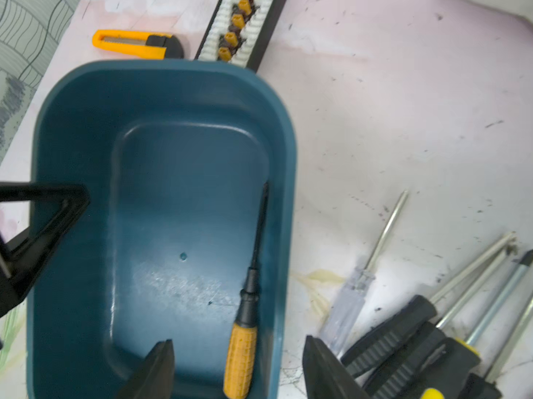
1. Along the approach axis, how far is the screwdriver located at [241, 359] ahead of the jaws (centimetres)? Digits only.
5
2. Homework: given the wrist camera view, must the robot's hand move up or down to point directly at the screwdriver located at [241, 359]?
down
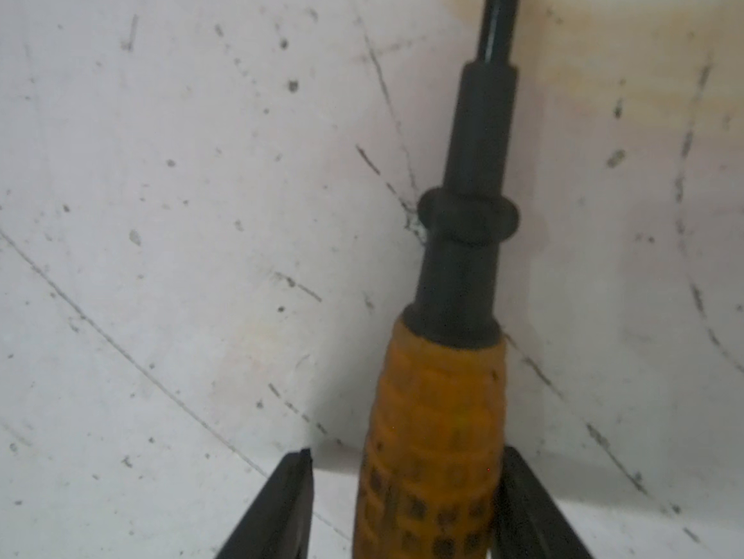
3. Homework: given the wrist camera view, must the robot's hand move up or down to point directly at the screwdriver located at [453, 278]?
up
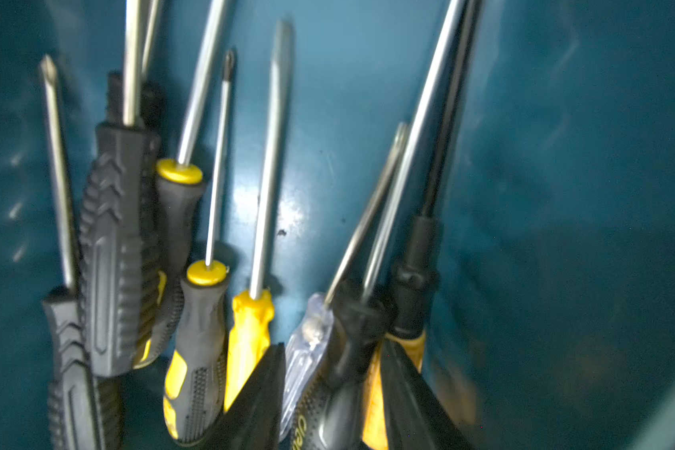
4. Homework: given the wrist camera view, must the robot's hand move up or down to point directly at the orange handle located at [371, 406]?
down
